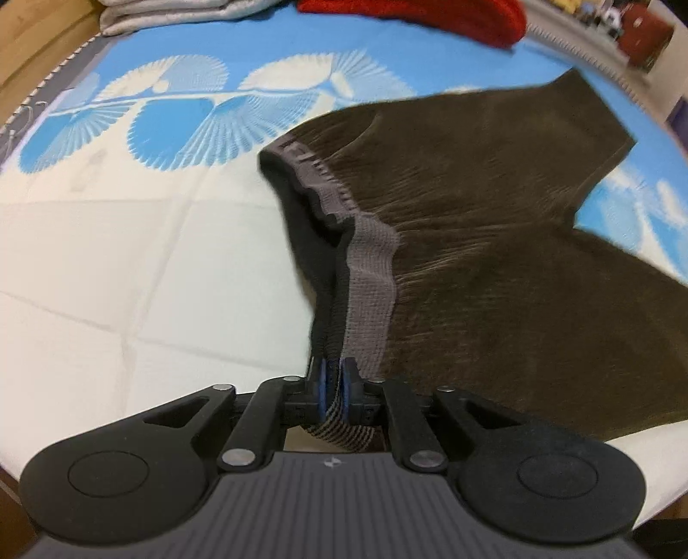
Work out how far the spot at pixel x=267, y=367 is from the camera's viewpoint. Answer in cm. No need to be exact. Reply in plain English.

The distance between the lens and the spot at pixel x=267, y=367 is 25 cm.

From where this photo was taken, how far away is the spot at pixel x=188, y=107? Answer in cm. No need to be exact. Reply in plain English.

The spot at pixel x=188, y=107 has a depth from the camera of 37 cm.

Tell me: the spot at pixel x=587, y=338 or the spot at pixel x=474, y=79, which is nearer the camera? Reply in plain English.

Weighing the spot at pixel x=587, y=338 against the spot at pixel x=474, y=79 for camera distance, the nearer is the spot at pixel x=587, y=338.

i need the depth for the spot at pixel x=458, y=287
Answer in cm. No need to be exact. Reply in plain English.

The distance between the lens and the spot at pixel x=458, y=287 is 27 cm.

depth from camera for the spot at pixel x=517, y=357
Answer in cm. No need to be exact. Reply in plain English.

The picture puts the spot at pixel x=517, y=357 at a depth of 25 cm.

